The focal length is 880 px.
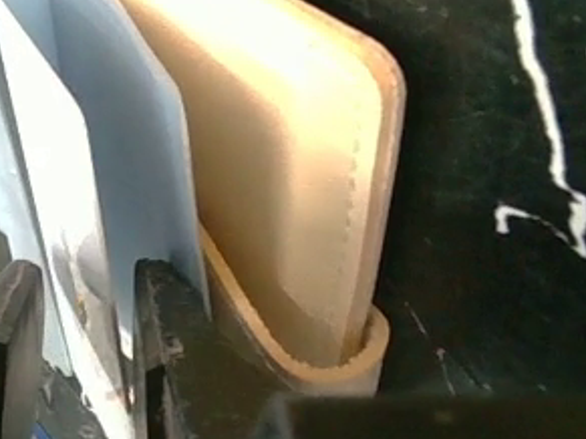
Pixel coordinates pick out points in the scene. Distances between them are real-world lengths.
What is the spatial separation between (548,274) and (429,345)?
24 mm

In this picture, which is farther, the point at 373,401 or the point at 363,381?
the point at 363,381

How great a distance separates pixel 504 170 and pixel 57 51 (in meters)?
0.075

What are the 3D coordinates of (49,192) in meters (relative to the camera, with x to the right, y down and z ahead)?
(-0.041, -0.005, 0.144)

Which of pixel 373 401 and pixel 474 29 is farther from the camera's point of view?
pixel 474 29

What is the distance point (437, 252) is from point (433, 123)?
0.017 metres

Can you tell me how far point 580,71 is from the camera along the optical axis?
80 mm

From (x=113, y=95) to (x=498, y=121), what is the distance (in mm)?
59

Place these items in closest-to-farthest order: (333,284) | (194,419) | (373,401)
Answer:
(373,401), (194,419), (333,284)

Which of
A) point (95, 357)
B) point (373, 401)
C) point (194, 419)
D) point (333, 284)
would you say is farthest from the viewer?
point (95, 357)

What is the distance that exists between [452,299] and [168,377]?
1.39 inches

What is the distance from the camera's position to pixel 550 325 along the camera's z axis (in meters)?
0.098

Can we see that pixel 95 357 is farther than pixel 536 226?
Yes

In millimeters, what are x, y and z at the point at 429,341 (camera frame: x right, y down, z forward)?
(16, 15, 114)

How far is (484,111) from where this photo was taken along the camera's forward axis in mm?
90

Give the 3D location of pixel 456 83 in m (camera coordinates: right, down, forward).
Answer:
(0.016, -0.014, 0.091)

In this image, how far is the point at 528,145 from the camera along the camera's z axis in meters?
0.088

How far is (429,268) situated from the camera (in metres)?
0.108

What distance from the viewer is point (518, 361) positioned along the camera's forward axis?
104 mm

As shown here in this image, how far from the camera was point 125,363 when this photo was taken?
156mm

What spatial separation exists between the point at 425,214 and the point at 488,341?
0.016 m

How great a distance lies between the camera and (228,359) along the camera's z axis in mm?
99

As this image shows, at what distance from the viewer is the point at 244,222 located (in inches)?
4.70
